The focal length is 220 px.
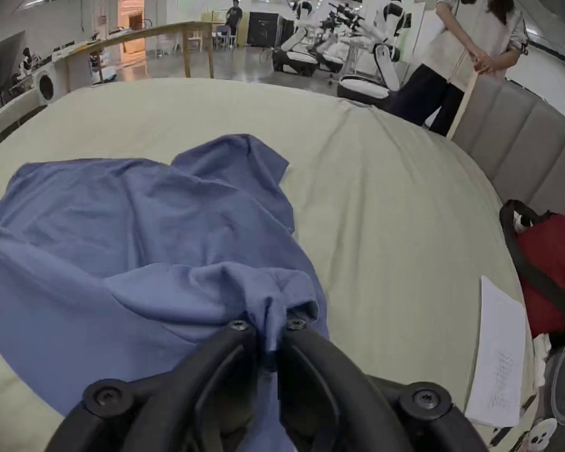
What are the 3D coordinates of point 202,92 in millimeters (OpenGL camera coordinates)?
(-247, 421, -563)

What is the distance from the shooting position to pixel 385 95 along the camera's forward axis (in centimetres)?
169.2

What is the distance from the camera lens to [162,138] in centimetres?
34.8

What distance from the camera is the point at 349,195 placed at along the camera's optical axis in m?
0.31

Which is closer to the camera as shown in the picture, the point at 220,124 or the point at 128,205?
the point at 128,205

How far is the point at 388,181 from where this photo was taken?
35.3 centimetres

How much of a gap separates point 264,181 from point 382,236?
171 millimetres

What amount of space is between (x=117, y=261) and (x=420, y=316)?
333 mm

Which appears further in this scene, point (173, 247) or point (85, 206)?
point (85, 206)

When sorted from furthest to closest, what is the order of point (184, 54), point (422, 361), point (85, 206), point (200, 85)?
1. point (184, 54)
2. point (200, 85)
3. point (85, 206)
4. point (422, 361)

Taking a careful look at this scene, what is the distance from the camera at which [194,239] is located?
19.7cm

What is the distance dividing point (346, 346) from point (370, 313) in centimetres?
4.3

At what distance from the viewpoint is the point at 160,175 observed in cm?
24.6

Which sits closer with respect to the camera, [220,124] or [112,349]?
[112,349]

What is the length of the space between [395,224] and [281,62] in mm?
3507

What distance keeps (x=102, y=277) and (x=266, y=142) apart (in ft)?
1.09

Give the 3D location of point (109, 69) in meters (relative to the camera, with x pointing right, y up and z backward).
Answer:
(-2.949, 2.718, -2.218)

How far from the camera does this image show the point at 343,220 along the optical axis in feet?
0.89

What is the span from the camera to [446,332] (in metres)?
0.18

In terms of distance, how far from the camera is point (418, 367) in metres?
0.16

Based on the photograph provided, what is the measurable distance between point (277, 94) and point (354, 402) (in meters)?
0.75

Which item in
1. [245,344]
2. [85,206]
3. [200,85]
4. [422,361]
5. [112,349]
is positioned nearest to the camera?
[245,344]

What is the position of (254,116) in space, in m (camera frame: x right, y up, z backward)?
(-0.062, 0.254, -0.455)
